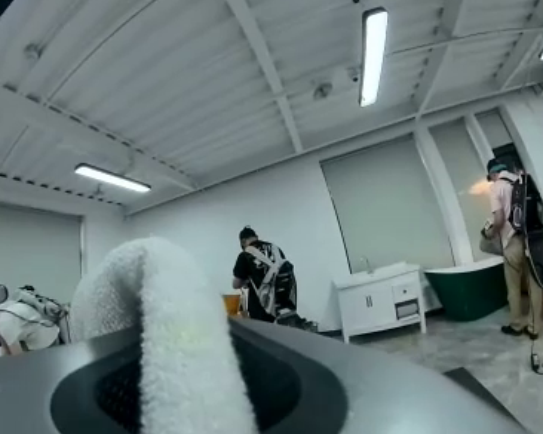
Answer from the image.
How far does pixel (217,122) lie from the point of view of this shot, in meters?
Maybe 2.510 m.
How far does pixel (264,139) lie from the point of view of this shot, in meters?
Maybe 3.228 m.
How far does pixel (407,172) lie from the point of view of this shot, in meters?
Maybe 3.304 m.
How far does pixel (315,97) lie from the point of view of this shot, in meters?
Maybe 2.003 m.
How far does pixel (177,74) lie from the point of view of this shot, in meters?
Maybe 1.650 m.
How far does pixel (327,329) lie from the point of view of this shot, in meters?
Maybe 3.191 m.
